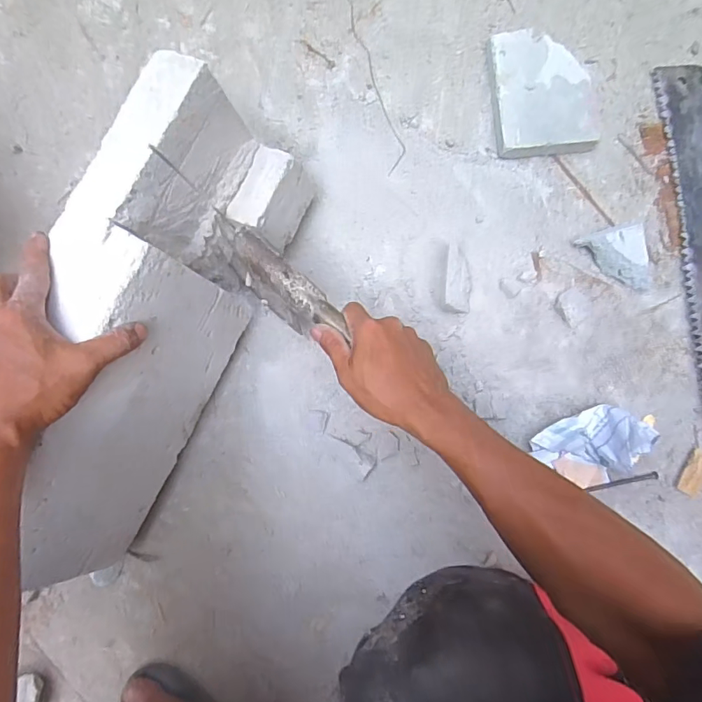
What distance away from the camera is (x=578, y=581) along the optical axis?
32.3cm

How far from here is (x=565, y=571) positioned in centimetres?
32.9

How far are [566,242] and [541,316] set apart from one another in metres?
0.10

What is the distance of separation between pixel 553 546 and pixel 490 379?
0.857 feet

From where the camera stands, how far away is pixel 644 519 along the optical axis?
1.847ft

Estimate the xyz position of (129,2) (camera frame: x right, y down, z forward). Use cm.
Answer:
(-29.7, -46.7, 64.8)

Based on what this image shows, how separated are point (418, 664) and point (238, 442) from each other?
415 millimetres

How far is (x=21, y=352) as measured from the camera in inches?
13.52

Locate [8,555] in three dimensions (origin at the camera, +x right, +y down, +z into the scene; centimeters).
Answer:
(-21.0, 12.5, 29.6)

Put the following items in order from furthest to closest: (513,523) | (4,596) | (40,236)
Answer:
(40,236)
(513,523)
(4,596)

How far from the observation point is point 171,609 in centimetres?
55.7

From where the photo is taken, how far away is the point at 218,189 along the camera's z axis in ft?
1.66

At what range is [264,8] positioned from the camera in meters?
0.64

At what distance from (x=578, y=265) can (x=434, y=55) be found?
1.084ft

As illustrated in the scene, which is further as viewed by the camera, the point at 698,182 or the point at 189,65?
the point at 698,182

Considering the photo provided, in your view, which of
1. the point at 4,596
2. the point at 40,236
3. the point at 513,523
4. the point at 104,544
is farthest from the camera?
the point at 104,544

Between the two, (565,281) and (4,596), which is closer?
(4,596)

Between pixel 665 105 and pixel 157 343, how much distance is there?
26.62 inches

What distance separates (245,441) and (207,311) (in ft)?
0.57

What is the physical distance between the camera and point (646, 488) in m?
0.57

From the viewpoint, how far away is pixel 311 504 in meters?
0.57

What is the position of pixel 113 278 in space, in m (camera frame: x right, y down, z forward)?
(-0.193, -0.059, 0.392)
